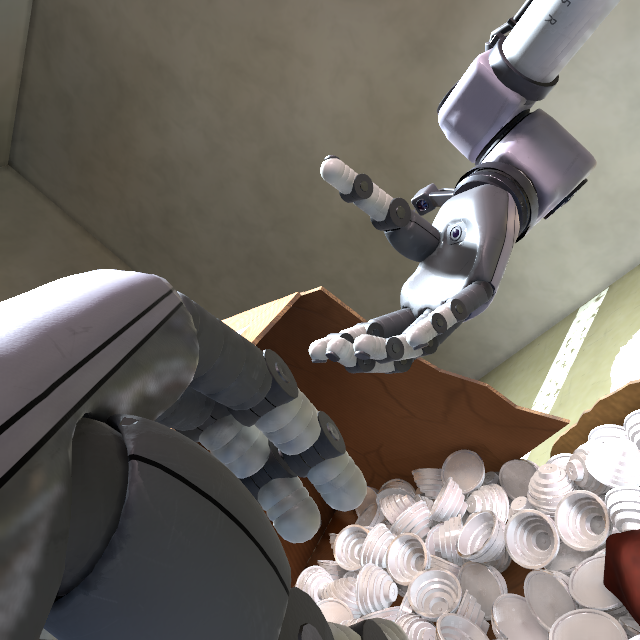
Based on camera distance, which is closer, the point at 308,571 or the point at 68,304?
the point at 68,304

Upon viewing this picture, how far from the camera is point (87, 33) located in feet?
9.91

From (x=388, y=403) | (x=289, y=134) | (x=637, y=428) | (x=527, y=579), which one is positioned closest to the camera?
(x=527, y=579)

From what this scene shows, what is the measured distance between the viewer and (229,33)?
267.1 cm

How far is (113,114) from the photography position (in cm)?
323.5

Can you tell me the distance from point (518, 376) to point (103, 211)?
2616mm

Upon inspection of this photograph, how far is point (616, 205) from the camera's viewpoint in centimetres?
233.4

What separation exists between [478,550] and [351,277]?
7.828ft

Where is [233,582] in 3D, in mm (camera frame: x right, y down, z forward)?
(-11, 34, 79)

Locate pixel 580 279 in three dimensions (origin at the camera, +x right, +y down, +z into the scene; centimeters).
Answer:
(111.4, -17.3, 256.4)

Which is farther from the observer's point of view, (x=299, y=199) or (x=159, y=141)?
(x=159, y=141)

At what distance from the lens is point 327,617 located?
88.5 centimetres

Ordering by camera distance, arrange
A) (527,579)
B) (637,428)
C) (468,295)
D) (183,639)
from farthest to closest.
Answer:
(637,428), (527,579), (468,295), (183,639)

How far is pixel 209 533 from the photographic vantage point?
7.7cm

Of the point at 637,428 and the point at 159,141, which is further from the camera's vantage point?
the point at 159,141

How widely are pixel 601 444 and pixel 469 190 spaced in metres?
0.50

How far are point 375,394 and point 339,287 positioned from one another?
88.34 inches

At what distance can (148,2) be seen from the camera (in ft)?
9.08

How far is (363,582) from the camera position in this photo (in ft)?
2.88

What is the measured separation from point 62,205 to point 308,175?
1.86m

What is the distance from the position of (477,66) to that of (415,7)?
2.08 metres

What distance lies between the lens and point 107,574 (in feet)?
0.23

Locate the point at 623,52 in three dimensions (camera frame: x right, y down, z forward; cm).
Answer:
(103.9, -91.6, 205.3)
